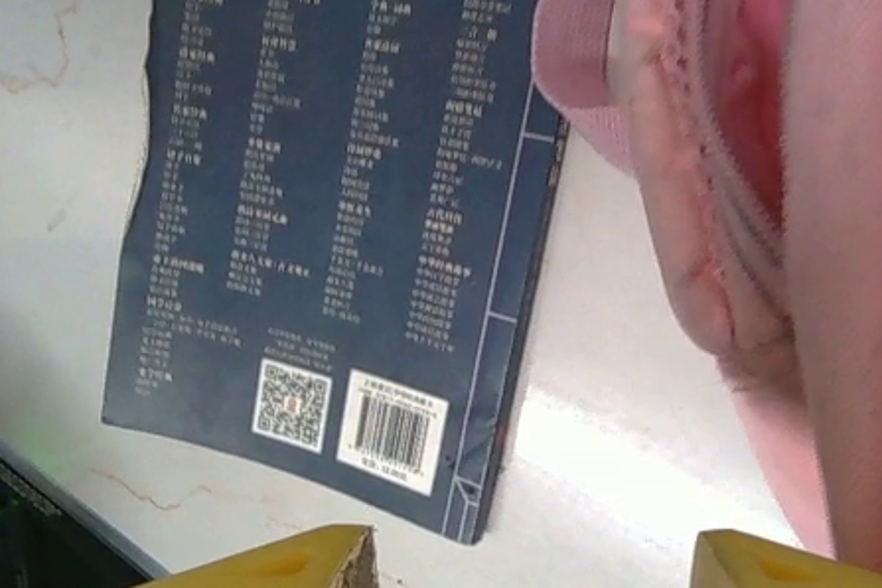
A puck slides from the QR code at [293, 401] horizontally toward the left border of the image. Will it go over the image's central vertical line?
Answer: no
After a horizontal flip of this frame, like a selfie preview, where would the QR code at [293, 401] appear: left or right?
Answer: right
